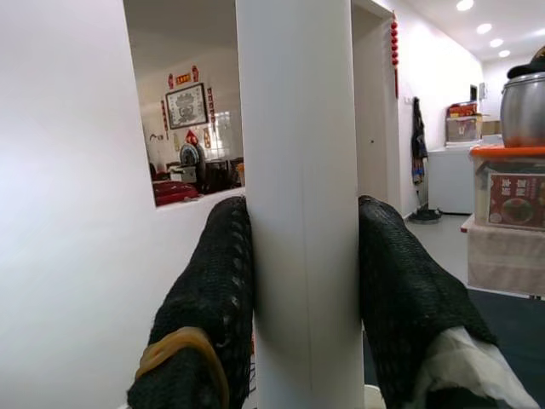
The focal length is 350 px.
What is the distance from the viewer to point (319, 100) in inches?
2.95

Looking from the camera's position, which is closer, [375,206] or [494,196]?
[375,206]

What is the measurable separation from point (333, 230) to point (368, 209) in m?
0.015

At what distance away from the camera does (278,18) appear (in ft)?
0.242

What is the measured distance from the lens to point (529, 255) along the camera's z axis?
1.101m

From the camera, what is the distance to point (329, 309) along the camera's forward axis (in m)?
0.079

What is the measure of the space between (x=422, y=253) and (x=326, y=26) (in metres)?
0.053

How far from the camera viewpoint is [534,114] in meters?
1.086

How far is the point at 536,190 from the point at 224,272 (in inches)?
51.81

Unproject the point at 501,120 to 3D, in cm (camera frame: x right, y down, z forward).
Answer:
(79.2, -27.1, 118.5)

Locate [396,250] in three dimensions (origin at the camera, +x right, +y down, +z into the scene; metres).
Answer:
(0.026, 0.011, 0.072)

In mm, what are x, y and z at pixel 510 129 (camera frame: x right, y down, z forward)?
(796, -233, 1143)

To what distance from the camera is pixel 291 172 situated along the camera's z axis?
76 millimetres

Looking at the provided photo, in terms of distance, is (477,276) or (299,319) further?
(477,276)

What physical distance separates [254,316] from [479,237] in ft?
4.321

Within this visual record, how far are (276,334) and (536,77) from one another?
1.355 metres

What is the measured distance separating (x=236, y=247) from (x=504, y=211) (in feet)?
4.369

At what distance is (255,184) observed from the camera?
8.2 cm

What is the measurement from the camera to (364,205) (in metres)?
0.089

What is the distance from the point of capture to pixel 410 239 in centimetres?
7.7
